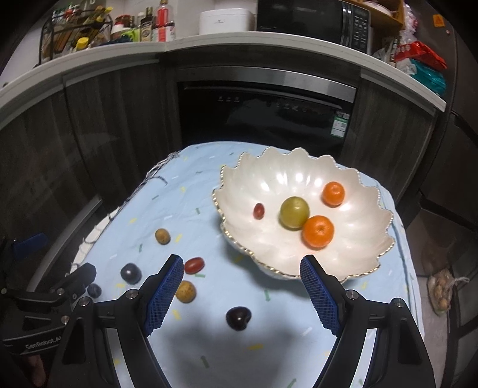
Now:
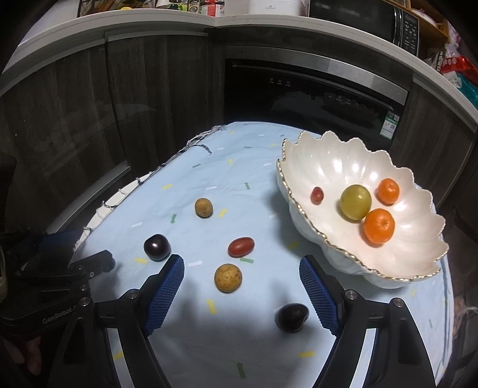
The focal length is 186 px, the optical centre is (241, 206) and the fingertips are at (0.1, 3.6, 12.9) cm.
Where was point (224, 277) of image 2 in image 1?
[180, 291]
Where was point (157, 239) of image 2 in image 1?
[130, 267]
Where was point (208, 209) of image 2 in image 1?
[166, 238]
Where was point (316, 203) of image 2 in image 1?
[258, 218]
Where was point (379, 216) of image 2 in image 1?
[315, 223]
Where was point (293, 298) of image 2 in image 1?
[237, 302]
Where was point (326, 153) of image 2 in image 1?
[268, 169]
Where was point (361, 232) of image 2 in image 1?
[302, 238]
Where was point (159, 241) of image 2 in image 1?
[131, 268]
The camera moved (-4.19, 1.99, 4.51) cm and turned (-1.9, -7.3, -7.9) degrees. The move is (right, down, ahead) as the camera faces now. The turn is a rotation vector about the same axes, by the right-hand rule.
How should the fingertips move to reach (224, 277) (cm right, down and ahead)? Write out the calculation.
In image 1: (180, 291)
Lens distortion: too large to triangulate
Depth by eye ≈ 15.3 cm
Right of the camera ≈ -1.5 cm
Down from the camera ≈ 6.2 cm
From the fingertips = (right, down, depth) − fingertips = (-1.5, 6.2, 15.3) − (0.1, 3.6, 12.9) = (-1.6, 2.6, 2.4) cm
Between the fingers? no
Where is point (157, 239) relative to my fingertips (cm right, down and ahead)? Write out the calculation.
In image 1: (130, 267)
Lens distortion: too large to triangulate
Depth by eye ≈ 17.4 cm
Right of the camera ≈ -8.6 cm
Down from the camera ≈ 3.4 cm
From the fingertips = (right, down, depth) − fingertips = (-8.6, 3.4, 17.4) − (0.1, 3.6, 12.9) = (-8.7, -0.2, 4.5) cm
Between the fingers? no
